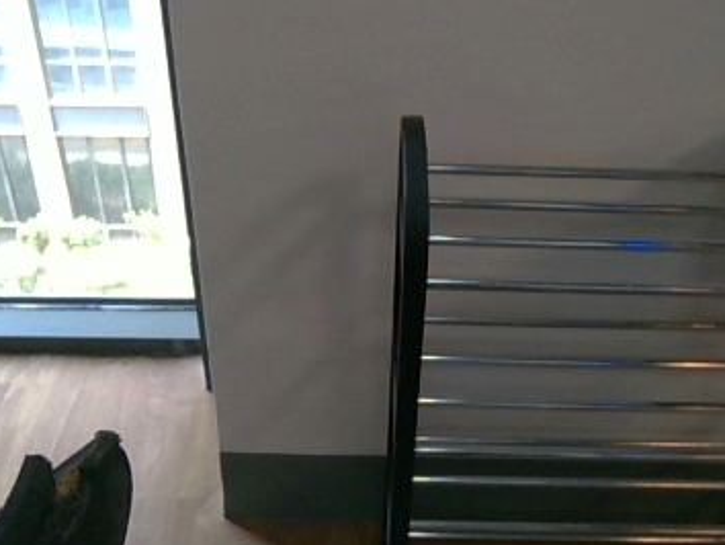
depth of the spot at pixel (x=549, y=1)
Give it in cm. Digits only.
57.1
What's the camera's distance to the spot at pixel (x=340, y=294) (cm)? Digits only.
71.8
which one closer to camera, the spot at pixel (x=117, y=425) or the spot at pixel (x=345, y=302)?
spot at pixel (x=345, y=302)
